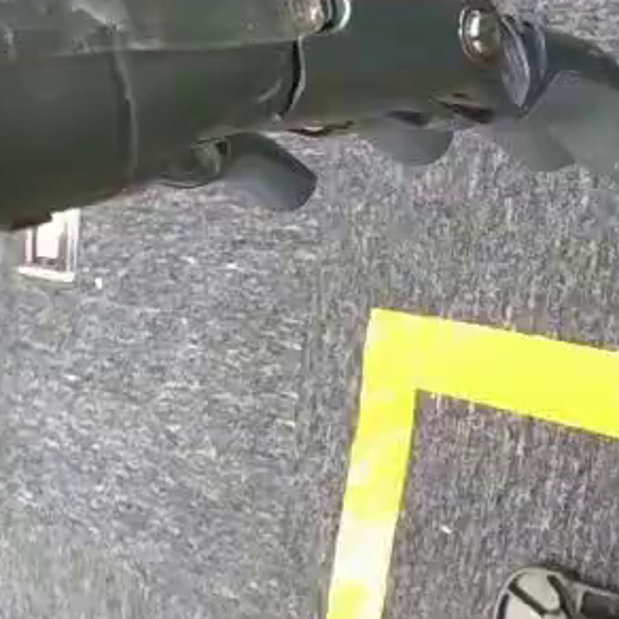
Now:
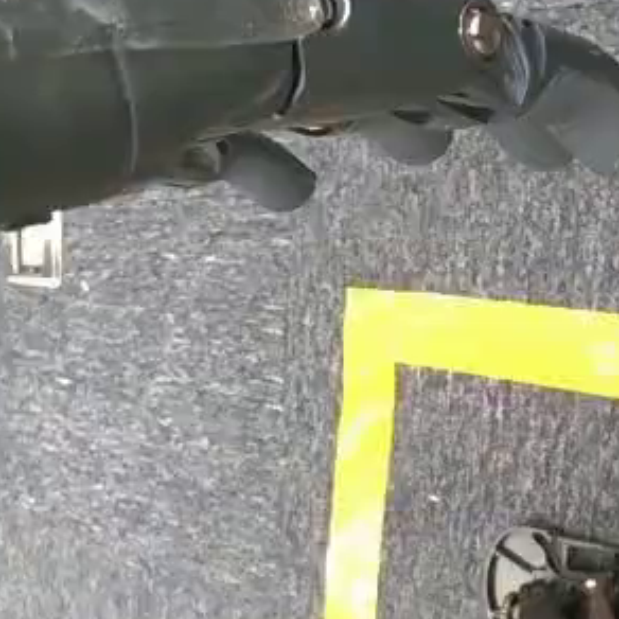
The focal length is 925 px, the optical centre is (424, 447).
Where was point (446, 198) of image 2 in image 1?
[480, 225]
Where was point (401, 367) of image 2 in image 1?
[422, 394]
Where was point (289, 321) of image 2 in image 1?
[308, 336]
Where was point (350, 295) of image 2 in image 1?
[374, 316]
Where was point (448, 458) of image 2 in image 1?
[463, 491]
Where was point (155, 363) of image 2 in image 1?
[166, 367]
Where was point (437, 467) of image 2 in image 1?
[451, 498]
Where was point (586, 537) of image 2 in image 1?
[602, 584]
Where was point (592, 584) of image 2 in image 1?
out of view
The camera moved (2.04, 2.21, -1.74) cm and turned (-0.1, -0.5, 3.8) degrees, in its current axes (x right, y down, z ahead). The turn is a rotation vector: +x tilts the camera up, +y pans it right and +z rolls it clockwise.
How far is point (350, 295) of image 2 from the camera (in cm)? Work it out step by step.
In image 1: (374, 316)
Lens distortion: small
Without the rotation = (374, 316) rotated by (0.1, 0.5, -3.8) degrees = (373, 318)
Shift in x = 373 − 350 = 23 px
Pixels from centre = 373 − 424 = -51 px
Depth = (focal length × move right − pixels from centre × move ahead) / shift = (925 × 2.04 − (-51) × (-1.74)) / 23 = (1887 − 88.74) / 23 = 1798.26 / 23 = 78.2 cm
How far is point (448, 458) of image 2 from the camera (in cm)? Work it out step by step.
In image 1: (463, 491)
Lens distortion: small
Without the rotation = (463, 491) rotated by (0.1, 0.5, -3.8) degrees = (474, 486)
Shift in y = 486 − 458 = 28 px
Pixels from centre = 486 − 447 = 39 px
Depth = (focal length × move down − pixels from centre × move ahead) / shift = (925 × 2.21 − 39 × (-1.74)) / 28 = (2044.25 − (-67.86)) / 28 = 2112.11 / 28 = 75.4 cm
